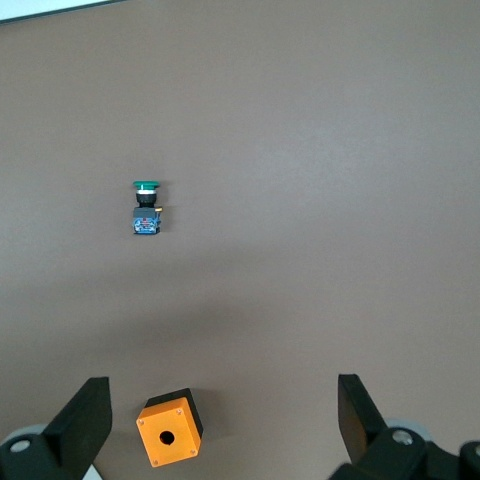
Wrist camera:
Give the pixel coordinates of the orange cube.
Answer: [170, 428]
